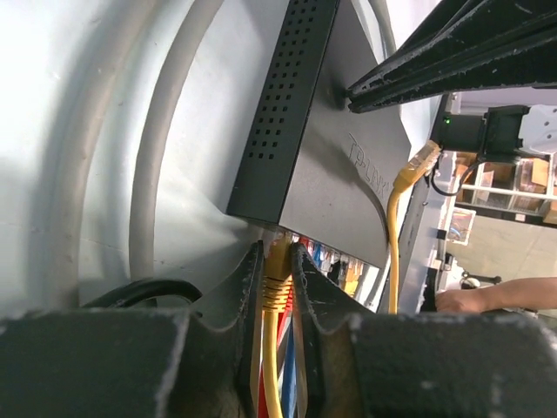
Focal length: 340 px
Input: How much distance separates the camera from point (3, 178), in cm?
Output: Close to 7.1cm.
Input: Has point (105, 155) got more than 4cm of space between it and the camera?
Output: yes
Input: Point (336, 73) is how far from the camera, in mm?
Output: Looks like 150mm.
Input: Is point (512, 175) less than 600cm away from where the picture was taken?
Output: yes
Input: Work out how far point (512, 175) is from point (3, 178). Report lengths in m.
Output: Approximately 4.964m.
